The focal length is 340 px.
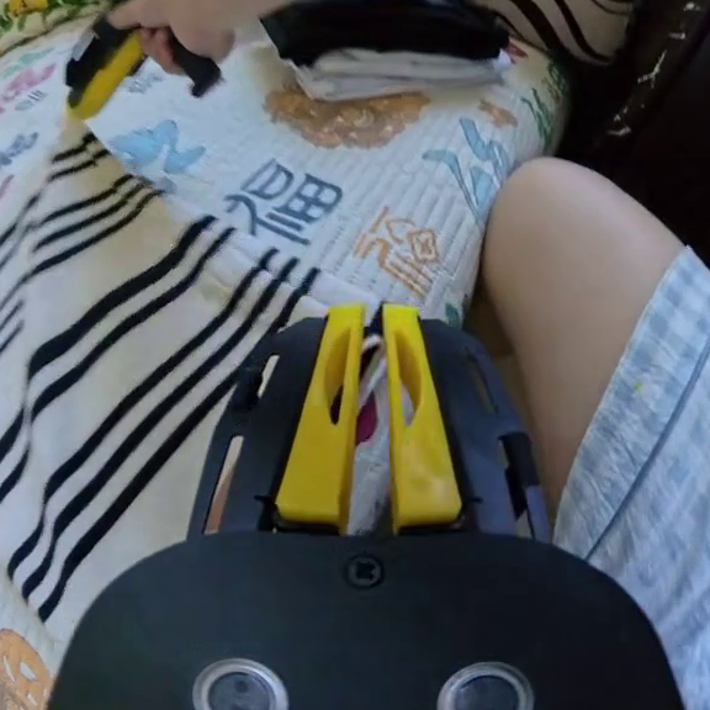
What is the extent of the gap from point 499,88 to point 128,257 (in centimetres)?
50.5

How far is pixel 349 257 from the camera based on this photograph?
0.244 m

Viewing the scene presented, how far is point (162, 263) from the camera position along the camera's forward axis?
0.739 feet

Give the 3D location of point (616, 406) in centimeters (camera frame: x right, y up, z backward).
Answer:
(13.7, -3.2, -15.1)

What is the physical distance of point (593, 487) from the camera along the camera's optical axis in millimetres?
156

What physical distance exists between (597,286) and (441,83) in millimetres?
341

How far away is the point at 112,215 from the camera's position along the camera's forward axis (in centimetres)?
24.0

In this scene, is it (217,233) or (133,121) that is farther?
(133,121)

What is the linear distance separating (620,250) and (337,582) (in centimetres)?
23.4

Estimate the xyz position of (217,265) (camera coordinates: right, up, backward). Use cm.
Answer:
(-9.6, 5.9, -22.4)

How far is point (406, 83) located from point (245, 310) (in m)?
0.338

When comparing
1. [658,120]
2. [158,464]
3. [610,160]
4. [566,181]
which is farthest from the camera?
[610,160]

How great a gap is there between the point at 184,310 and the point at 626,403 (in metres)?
0.270

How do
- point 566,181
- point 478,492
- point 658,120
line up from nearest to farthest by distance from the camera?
point 478,492, point 566,181, point 658,120

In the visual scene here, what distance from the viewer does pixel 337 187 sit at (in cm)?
26.6

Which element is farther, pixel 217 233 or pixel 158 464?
pixel 217 233

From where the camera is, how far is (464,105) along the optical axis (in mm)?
332

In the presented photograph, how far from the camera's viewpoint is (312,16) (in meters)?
0.240

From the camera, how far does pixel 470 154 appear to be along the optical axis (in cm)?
29.7

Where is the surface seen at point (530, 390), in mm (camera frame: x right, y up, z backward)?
(127, -29, -233)

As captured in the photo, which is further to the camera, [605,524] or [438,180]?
[438,180]

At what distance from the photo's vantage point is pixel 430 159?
28.6 centimetres

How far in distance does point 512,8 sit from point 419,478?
32.49 inches
